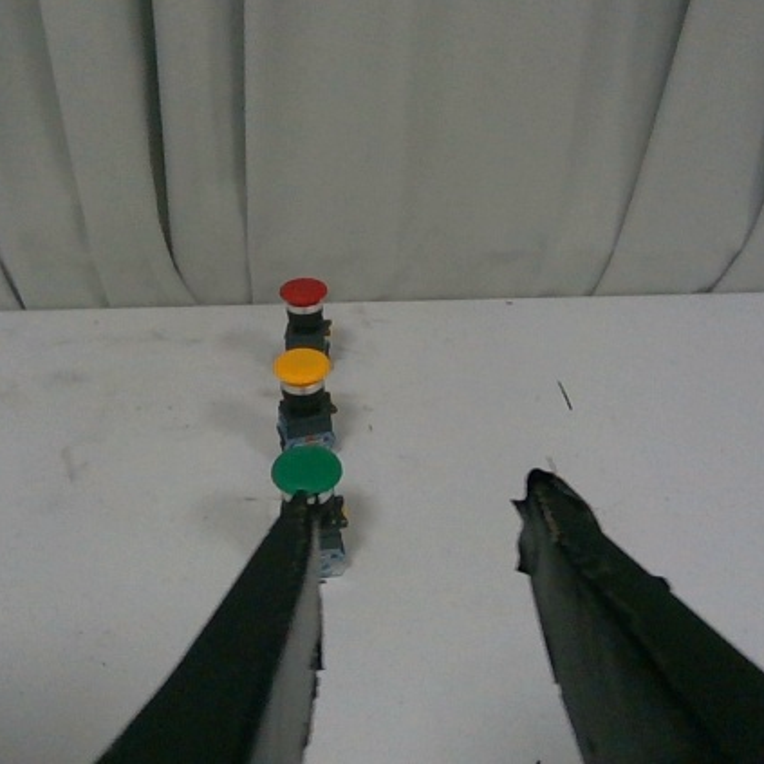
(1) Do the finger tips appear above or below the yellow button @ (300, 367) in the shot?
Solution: below
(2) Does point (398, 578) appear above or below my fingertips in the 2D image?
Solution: below
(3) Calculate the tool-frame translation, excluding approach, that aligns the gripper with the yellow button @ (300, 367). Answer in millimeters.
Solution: 29 mm left, then 183 mm down
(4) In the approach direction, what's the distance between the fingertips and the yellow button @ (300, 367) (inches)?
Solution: approximately 12.7 in
